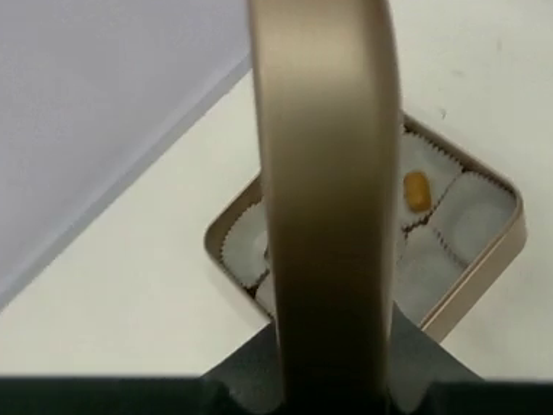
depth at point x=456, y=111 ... 0.474 m
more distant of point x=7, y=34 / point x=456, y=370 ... Point x=7, y=34
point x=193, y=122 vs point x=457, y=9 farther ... Point x=193, y=122
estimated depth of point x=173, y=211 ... 0.560 m
